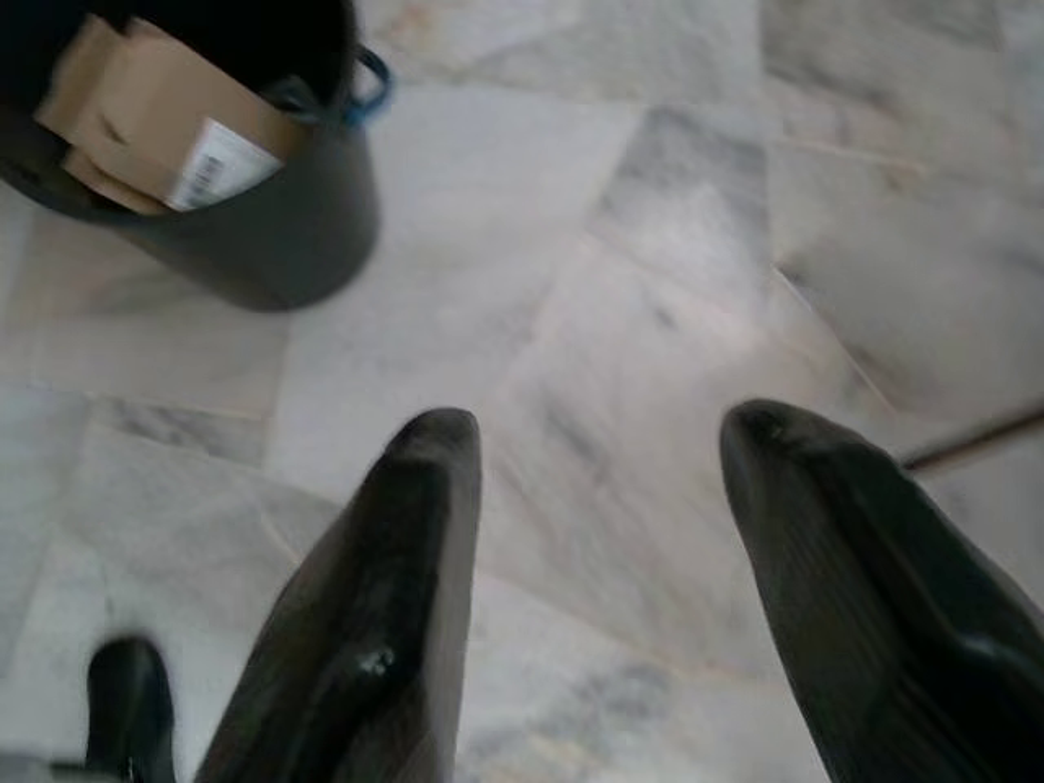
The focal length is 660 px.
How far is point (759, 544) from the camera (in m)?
0.090
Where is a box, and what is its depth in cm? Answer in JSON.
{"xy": [160, 126], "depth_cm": 57.8}
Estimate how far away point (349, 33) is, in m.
0.484
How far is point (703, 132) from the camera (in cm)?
79.4
